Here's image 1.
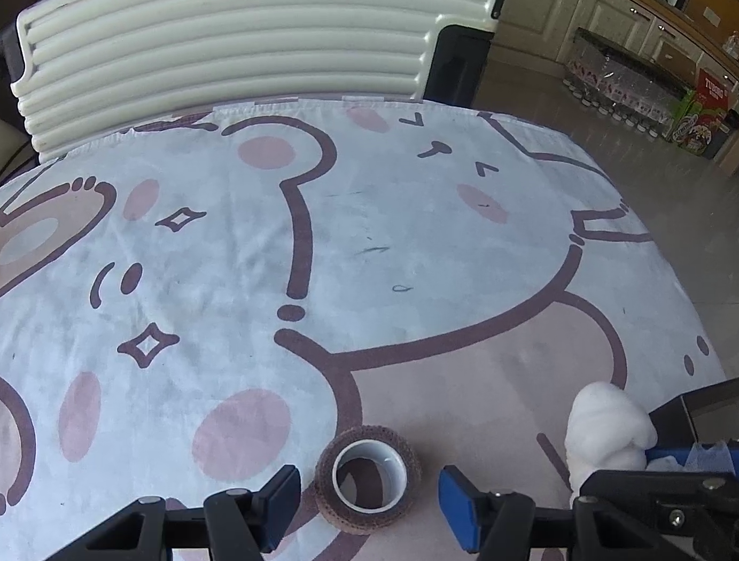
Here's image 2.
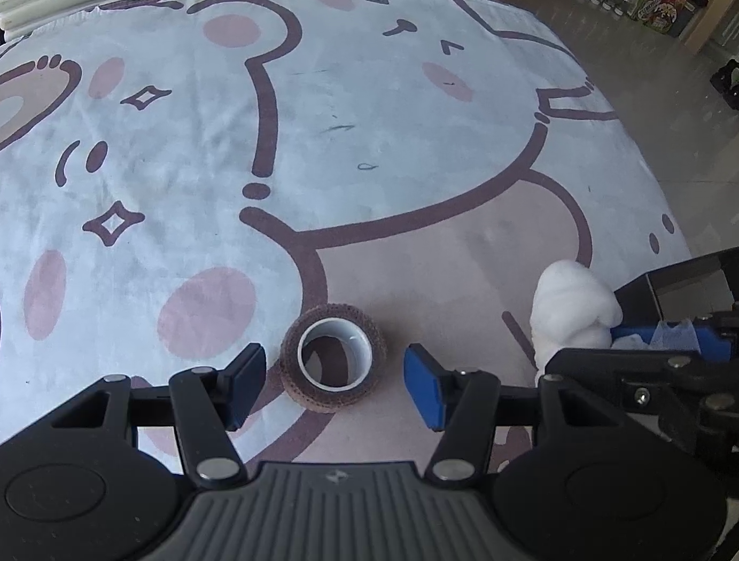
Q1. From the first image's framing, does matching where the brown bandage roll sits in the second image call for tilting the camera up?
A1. no

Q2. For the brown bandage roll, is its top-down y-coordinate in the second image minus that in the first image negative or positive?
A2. negative

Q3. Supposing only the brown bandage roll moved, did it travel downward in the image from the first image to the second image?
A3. no

